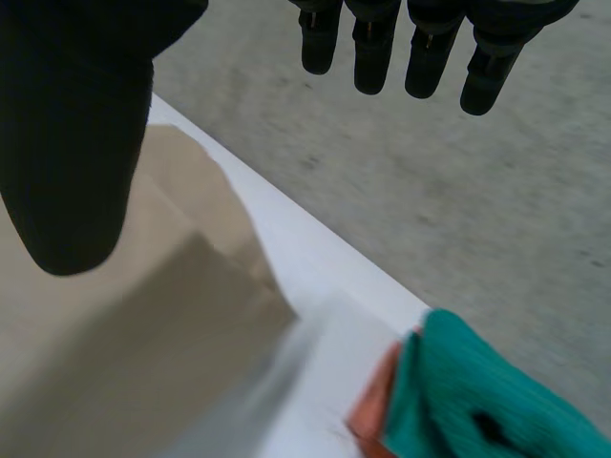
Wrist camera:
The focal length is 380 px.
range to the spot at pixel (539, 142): 20.9 inches
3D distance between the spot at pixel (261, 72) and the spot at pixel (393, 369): 19.6 inches
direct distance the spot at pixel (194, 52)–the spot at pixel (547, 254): 25.7 inches
